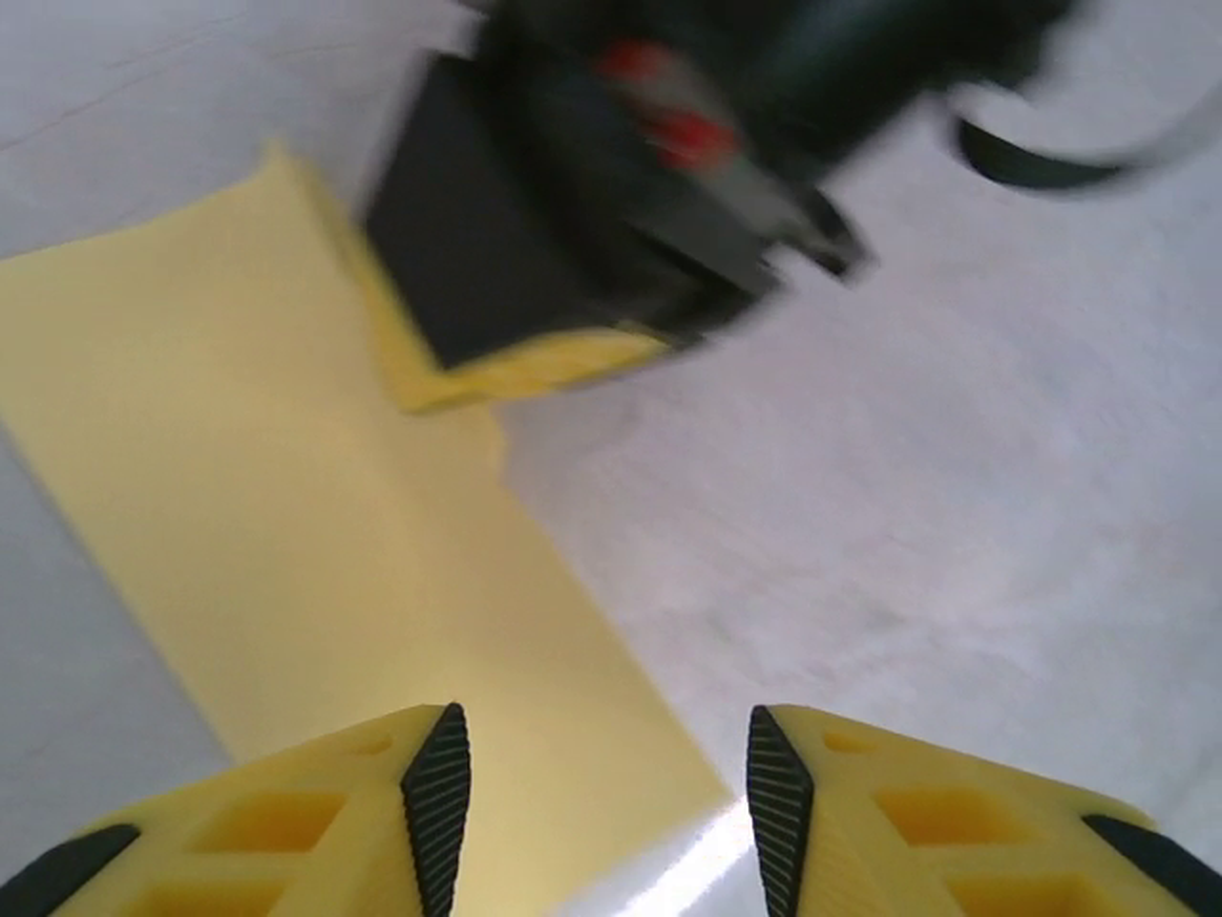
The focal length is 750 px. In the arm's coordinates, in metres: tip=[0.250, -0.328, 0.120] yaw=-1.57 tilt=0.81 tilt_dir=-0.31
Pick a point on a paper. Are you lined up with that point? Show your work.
Paper: pixel (287, 497)
Where the gripper would land if lowered vertically: (478, 720)
Error right in the image ≈ -0.050 m
Error up in the image ≈ 0.054 m
Image right, in the arm's axes = (cos(yaw), sin(yaw)) = (cos(-1.57), sin(-1.57)) = (0.001, -1.000)
Image up, in the arm's axes = (-sin(yaw), cos(yaw)) = (1.000, 0.001)
Move = error right × image right + error up × image up = -0.050 × (0.001, -1.000) + 0.054 × (1.000, 0.001) = (0.054, 0.050) m
New position = tip + move = (0.250, -0.328) + (0.054, 0.050) = (0.304, -0.278) m
Distance to move = √(0.054² + 0.050²) = 0.074 m
Lined up (within 0.02 m)? 0.074 ≥ 0.02, so no
